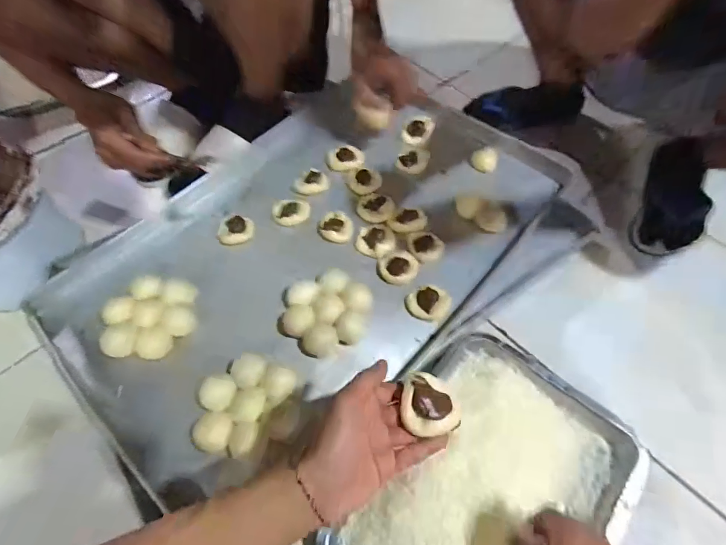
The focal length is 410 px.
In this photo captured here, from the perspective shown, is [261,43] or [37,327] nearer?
[37,327]

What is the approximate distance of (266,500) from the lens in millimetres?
299

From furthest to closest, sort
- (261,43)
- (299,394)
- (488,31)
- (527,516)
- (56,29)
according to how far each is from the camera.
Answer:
(488,31)
(261,43)
(56,29)
(299,394)
(527,516)

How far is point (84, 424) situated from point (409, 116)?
72.9cm

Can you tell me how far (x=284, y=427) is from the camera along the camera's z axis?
48.1cm

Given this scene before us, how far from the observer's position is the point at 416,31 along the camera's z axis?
1.146m

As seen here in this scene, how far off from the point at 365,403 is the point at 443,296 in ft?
0.825

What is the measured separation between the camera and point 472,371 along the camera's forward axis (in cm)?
54.3

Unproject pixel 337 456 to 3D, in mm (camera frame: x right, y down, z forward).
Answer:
(-19, 141, 318)

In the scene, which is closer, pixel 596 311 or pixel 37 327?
pixel 37 327

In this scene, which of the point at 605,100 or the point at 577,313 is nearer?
the point at 577,313

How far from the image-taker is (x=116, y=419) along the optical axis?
0.495m

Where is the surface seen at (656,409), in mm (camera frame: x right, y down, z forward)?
(403, 188, 568)

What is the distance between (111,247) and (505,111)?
29.69 inches

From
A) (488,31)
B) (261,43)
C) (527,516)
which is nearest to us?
(527,516)

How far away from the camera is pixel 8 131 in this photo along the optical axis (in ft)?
2.582

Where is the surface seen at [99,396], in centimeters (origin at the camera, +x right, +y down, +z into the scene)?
(-31.9, 15.0, 50.0)

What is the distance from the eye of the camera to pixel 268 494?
301 millimetres

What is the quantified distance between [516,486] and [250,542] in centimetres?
31.6

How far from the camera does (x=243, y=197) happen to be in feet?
2.142

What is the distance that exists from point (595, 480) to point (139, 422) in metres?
0.552

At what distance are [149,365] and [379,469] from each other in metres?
0.344

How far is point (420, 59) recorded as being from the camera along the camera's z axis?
1076 millimetres
